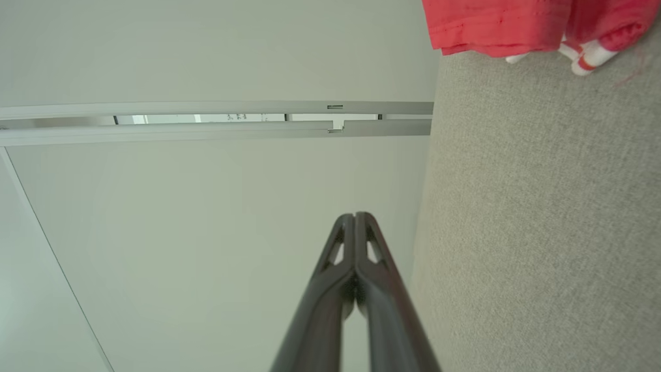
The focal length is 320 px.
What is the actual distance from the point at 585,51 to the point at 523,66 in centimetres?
6.1

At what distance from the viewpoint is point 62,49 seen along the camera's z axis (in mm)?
648

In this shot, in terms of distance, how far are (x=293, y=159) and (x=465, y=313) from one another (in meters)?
0.55

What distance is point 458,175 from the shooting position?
1.011ft

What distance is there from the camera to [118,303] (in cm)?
90.6

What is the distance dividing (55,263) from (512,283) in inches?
41.12

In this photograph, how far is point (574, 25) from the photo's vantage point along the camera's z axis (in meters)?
0.14

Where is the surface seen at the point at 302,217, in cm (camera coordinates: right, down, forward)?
(-7.3, 8.2, 83.3)

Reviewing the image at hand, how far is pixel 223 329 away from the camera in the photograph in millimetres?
974

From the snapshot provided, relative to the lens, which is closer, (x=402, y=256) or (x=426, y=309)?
(x=426, y=309)

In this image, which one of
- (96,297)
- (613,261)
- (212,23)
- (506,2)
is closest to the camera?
(613,261)

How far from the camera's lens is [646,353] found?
12.5 centimetres

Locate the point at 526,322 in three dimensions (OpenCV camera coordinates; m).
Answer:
(0.129, 0.090, 0.202)

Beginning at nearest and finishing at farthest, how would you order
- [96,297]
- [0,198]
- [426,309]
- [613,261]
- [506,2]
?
[613,261]
[506,2]
[426,309]
[0,198]
[96,297]

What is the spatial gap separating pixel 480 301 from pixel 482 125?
14.7cm

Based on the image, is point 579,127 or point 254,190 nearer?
point 579,127

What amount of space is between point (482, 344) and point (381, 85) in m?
0.57

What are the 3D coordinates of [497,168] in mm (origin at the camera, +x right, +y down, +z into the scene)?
(126, -14, 238)

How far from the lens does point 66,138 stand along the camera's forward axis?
700 millimetres

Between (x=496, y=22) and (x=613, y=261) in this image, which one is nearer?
(x=613, y=261)

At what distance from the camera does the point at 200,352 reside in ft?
3.32

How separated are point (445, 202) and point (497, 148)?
11.6 cm

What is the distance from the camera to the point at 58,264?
0.85 meters
